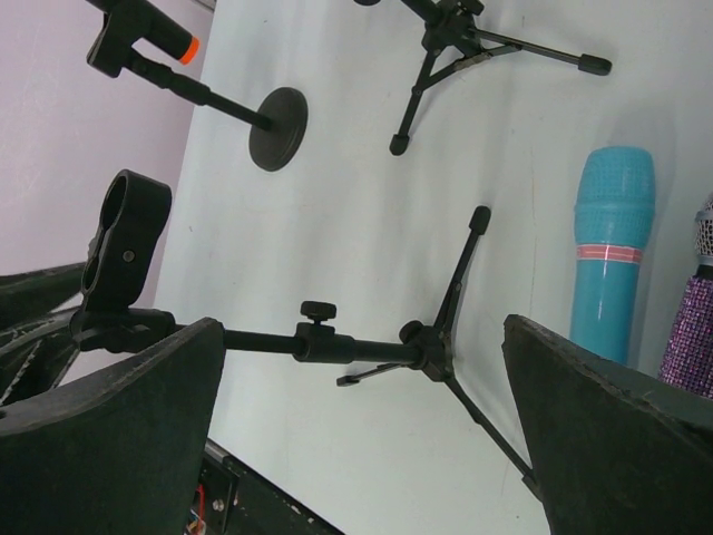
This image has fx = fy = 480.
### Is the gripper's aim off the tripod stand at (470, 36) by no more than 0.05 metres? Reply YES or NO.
NO

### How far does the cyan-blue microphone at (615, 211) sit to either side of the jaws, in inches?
Right 5.9 inches

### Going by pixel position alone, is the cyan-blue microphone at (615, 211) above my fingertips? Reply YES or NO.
YES

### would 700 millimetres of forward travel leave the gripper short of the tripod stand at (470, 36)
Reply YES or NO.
NO

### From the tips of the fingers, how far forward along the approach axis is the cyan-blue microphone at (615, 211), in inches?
Around 4.9 inches

